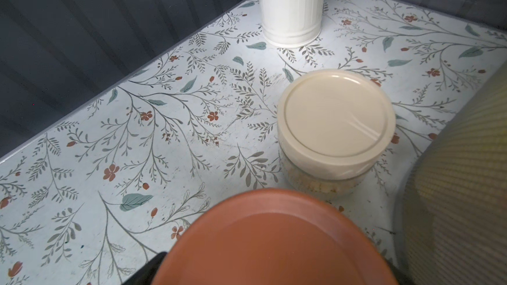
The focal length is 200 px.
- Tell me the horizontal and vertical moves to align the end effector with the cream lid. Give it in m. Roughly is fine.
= right by 0.04 / up by 0.05
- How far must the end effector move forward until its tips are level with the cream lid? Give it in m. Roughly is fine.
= 0.07
